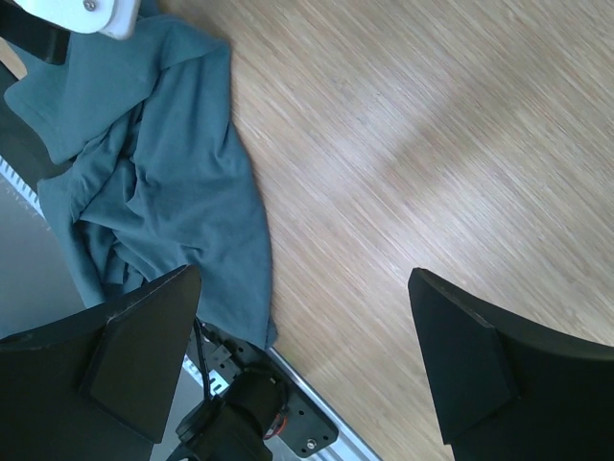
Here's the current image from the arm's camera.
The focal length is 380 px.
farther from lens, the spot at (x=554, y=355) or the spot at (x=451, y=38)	the spot at (x=451, y=38)
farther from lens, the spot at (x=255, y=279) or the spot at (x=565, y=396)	the spot at (x=255, y=279)
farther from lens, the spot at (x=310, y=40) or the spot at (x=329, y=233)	the spot at (x=329, y=233)
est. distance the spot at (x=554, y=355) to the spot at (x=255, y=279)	13.6 in
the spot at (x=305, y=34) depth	12.4 in
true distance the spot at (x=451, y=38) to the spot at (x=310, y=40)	4.4 in
